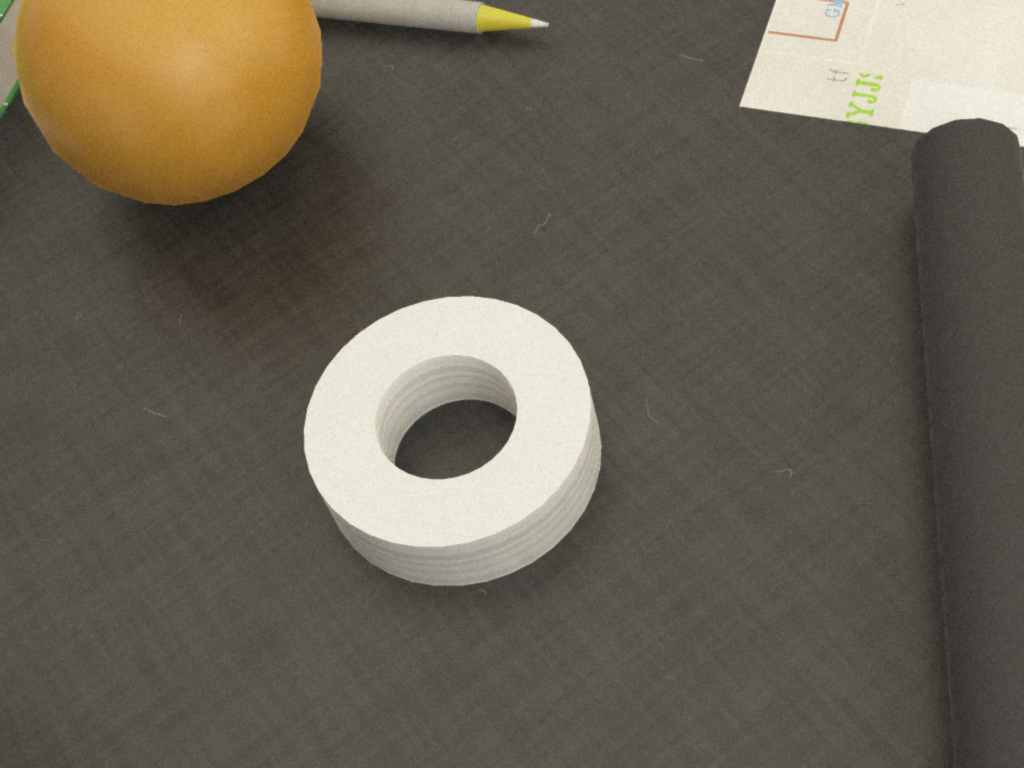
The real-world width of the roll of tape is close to 6.3 cm.
